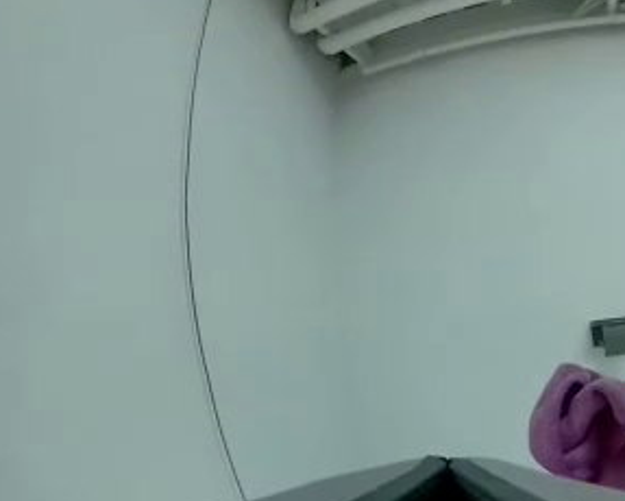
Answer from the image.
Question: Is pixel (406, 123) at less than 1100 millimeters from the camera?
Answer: no

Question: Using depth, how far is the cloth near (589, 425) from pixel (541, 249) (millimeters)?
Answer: 1149 millimeters

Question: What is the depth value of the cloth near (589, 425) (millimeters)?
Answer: 131 millimeters

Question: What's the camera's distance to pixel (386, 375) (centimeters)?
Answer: 131.3 centimeters

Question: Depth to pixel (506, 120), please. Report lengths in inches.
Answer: 49.6 inches

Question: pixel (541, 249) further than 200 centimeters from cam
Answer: no

